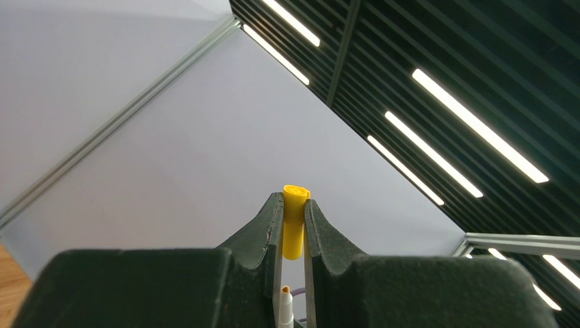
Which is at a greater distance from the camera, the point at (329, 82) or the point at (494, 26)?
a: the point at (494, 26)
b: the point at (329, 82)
b
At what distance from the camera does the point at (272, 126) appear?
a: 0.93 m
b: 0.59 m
a
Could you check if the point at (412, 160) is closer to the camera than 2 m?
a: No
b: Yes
a
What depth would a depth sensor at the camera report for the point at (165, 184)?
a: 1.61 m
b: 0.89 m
b
